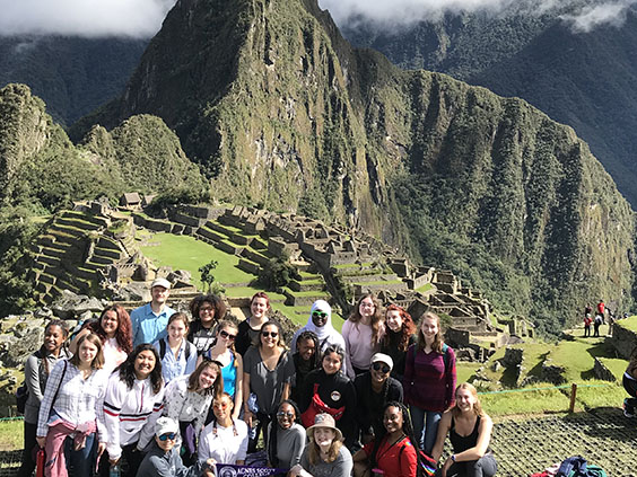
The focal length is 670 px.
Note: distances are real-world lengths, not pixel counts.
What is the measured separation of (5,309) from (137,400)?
31.9 metres

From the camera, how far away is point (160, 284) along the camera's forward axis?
8.30m

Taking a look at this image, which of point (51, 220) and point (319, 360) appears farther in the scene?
point (51, 220)

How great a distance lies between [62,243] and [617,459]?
126 feet

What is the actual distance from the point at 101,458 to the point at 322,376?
2.59m

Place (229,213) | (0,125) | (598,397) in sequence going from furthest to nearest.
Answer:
(0,125), (229,213), (598,397)

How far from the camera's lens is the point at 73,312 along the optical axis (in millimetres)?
17063

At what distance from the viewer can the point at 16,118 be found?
228 ft

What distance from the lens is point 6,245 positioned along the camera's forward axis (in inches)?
1793

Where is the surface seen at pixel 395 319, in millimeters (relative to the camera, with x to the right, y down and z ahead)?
(947, 1004, 8407)

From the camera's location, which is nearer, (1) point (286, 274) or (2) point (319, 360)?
(2) point (319, 360)

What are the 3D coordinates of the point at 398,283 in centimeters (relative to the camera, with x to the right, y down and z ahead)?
(552, 315, 4751)

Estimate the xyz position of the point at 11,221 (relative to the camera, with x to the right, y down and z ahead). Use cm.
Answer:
(-2603, -141, 5505)

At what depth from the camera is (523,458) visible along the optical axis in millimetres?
9469

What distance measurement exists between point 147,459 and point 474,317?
33.8m

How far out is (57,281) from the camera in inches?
1410

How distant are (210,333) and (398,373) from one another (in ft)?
7.81

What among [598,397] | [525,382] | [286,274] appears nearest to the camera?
[598,397]

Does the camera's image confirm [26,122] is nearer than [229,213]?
No

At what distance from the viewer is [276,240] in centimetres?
4985

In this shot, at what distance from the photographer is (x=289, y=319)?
35.4 m

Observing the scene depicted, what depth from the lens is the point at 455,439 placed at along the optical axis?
25.8 feet

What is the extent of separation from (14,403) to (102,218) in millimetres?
33131
